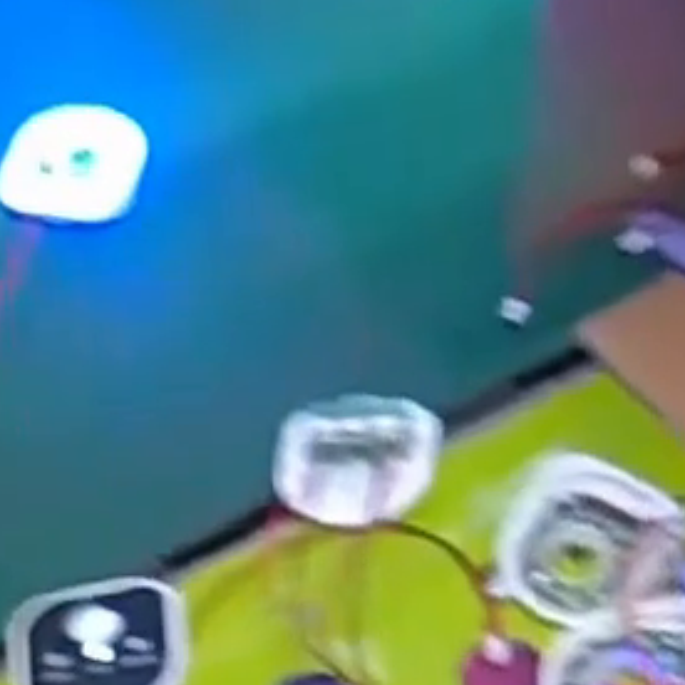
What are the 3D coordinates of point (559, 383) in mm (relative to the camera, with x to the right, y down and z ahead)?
(73, 14, 518)

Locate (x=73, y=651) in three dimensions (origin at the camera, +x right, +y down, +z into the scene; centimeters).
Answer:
(-7.8, 9.0, 44.0)

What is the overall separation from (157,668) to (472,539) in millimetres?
105

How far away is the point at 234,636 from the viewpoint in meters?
0.450

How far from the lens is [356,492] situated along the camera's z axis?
0.478 meters

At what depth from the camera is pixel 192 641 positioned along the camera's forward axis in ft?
1.467

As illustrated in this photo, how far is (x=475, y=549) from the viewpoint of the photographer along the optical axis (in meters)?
0.466

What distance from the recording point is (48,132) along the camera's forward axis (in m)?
0.613

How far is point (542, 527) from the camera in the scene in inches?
18.61

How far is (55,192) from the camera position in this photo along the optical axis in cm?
59.6

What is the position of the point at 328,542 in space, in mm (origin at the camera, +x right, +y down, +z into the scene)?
(-4, 61, 467)

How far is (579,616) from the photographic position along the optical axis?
1.479 feet

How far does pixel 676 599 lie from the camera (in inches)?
17.52
